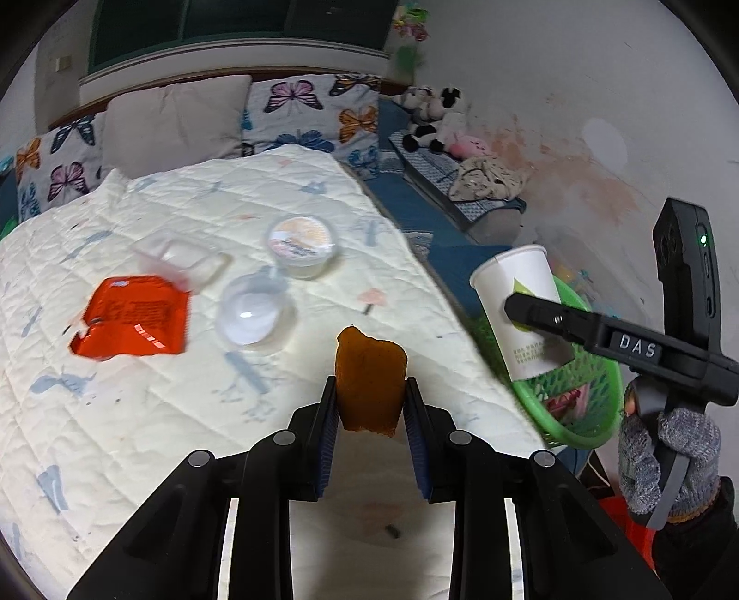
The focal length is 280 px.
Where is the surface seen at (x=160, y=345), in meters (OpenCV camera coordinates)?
(-0.159, 0.023, 0.174)

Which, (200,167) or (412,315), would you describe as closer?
(412,315)

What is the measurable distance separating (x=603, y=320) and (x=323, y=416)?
0.126 m

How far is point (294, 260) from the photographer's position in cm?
23.2

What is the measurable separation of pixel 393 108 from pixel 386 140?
0.169 metres

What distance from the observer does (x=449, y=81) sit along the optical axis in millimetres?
1022

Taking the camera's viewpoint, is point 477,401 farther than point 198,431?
Yes

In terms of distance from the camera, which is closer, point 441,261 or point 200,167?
point 200,167

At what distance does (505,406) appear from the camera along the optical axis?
21.6 centimetres

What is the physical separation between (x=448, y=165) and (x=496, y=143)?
256 millimetres

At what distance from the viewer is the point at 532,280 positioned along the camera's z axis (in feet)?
0.534

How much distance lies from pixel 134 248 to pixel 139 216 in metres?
0.072

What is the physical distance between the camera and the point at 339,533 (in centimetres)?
13.5

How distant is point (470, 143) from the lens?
95.4 centimetres

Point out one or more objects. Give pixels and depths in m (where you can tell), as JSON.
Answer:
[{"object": "orange snack wrapper", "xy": [134, 319], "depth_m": 0.172}, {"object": "quilt", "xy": [139, 416], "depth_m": 0.143}, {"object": "flat brown scrap", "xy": [370, 383], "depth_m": 0.108}, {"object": "sealed pudding cup", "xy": [303, 245], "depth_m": 0.245}, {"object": "clear plastic lid", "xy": [252, 316]}, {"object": "clear plastic tray", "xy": [185, 256]}]

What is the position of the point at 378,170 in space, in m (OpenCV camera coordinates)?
(0.041, -0.645, 1.158)

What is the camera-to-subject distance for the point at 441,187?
1002 mm

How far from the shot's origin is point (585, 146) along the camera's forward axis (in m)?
0.621
